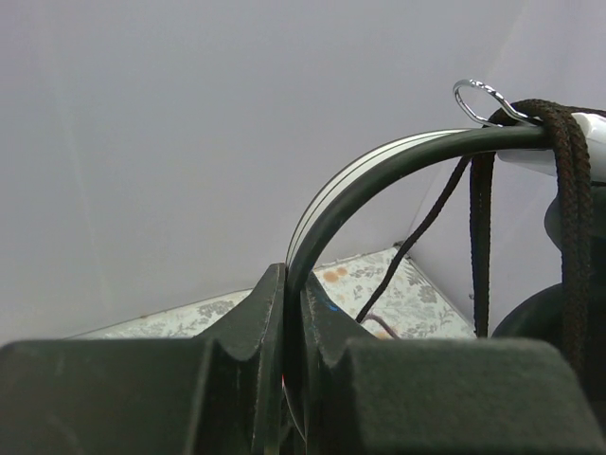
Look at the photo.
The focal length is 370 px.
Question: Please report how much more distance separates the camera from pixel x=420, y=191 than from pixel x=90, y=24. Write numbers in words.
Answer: fifty-six centimetres

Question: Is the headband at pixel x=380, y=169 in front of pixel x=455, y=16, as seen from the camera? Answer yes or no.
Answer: yes

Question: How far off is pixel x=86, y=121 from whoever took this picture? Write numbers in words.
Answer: fifty-one centimetres

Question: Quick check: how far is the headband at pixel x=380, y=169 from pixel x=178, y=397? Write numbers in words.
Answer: ten centimetres

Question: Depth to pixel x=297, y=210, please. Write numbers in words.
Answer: eighty-three centimetres

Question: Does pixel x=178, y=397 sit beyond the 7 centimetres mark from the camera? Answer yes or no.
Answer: no

